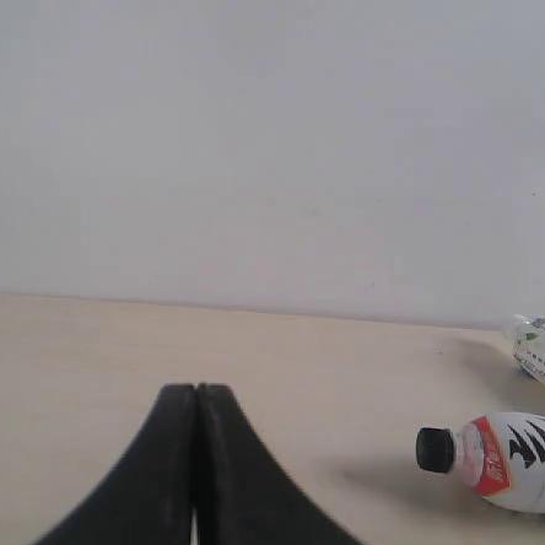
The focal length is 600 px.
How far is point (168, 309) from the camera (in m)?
0.71
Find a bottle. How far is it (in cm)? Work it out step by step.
Position in the image: (523, 460)
Opposite edges: (503, 413), (503, 506)
Apparent span = 506 - 413 = 93 px
Real span ≈ 6.1 cm
Distance = focal length · real span / apparent span = 600 · 6.1 / 93 = 39.4 cm
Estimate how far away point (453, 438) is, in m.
0.43
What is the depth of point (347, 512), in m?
0.43
